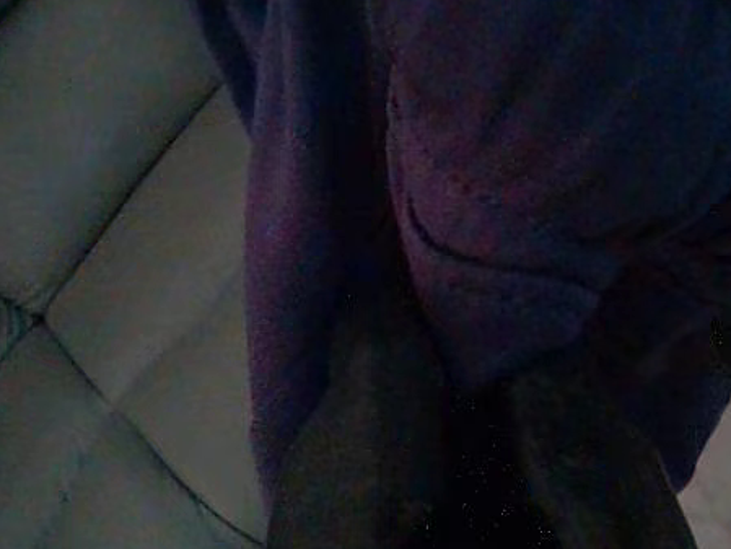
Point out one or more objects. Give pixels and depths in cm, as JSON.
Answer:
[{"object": "garment", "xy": [528, 202], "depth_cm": 6.0}]

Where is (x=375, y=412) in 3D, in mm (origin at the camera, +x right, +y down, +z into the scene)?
(1, 13, 62)

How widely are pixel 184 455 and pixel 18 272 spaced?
1.336 ft

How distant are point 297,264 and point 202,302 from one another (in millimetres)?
578

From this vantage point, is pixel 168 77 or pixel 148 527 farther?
pixel 168 77

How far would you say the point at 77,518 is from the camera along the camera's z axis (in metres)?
0.56

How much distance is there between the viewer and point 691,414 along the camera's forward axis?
10.9 cm

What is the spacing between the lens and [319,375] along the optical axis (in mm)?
89

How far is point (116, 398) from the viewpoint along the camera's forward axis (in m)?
0.63

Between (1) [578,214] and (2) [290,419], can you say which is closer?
(1) [578,214]

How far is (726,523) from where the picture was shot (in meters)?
0.63

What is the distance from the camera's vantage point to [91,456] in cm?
60.1

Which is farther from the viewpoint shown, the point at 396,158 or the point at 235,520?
the point at 235,520

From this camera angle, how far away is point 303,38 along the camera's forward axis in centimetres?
8.7

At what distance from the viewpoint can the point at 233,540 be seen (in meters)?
0.51

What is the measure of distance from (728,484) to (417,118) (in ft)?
2.36

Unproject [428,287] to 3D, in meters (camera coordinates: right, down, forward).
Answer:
(0.007, 0.001, 0.070)

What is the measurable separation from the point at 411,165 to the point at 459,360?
2.1cm
